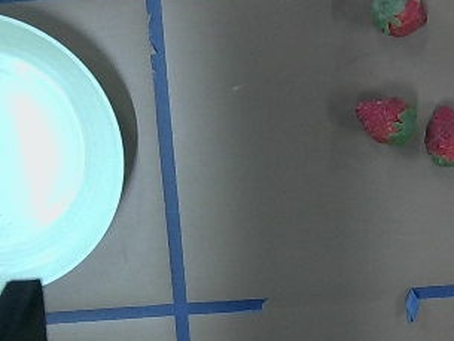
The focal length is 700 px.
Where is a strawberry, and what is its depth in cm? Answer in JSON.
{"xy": [387, 119], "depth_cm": 44.5}
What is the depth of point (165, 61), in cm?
46.4
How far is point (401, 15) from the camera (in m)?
0.425
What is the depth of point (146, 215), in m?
0.492
